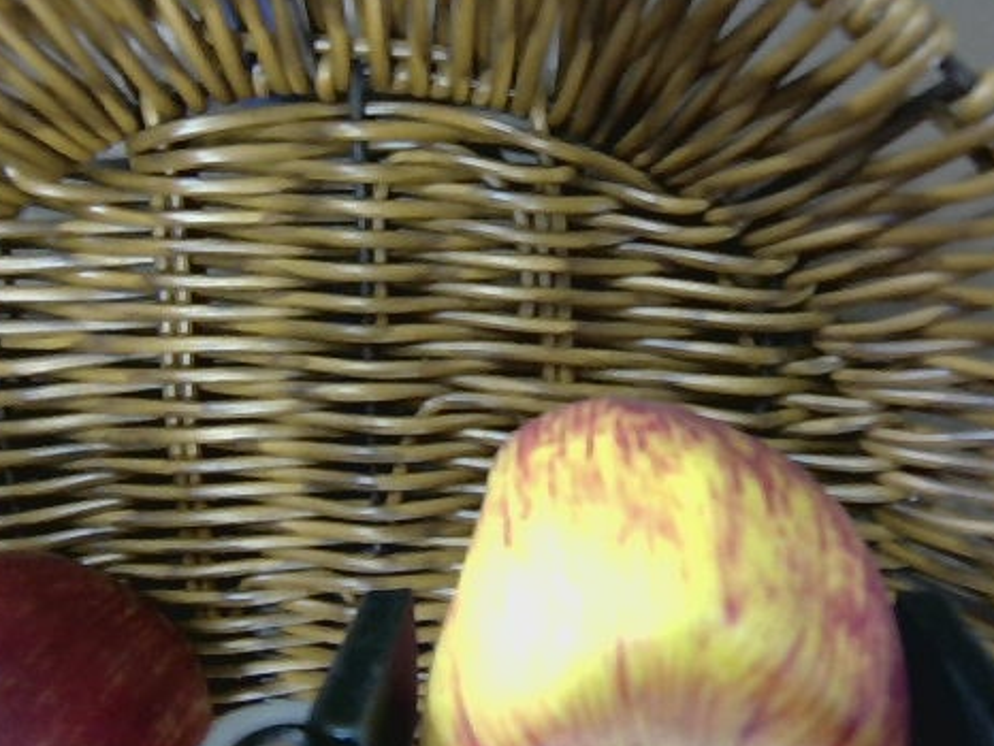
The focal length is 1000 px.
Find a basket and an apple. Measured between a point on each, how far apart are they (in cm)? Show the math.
Basket: at (323, 139), depth: about 16.4 cm
Apple: at (668, 646), depth: about 10.9 cm
Difference in the image plane: about 8.3 cm
Depth difference = 16.4 - 10.9 = 5.5 cm
Distance = sqrt(difference in the image plane^2 + depth difference^2) = sqrt(8.3^2 + 5.5^2) = 10.0 cm
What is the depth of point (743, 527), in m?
0.117
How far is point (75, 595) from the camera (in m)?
0.160
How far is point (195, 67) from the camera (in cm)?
15.5
